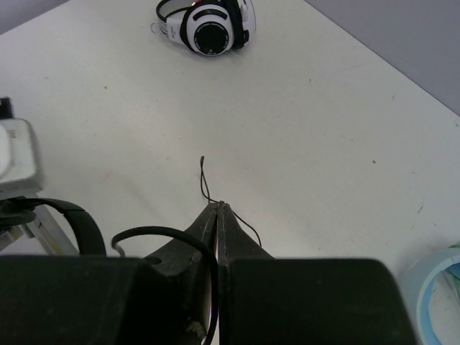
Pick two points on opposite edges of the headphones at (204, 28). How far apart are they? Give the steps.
Real span ≈ 19.0 cm
Opposite edges: (159, 28), (255, 28)
Apparent span = 255 - 159 = 96 px
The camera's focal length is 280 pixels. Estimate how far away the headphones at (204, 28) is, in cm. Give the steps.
Distance from the camera = focal length * real span / apparent span = 280 * 19.0 / 96 = 55.4 cm
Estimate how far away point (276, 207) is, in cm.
47.8
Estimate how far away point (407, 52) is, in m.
0.56
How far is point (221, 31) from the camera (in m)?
0.52
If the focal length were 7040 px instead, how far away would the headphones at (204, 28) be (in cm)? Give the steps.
Distance from the camera = focal length * real span / apparent span = 7040 * 19.0 / 96 = 1393.3 cm
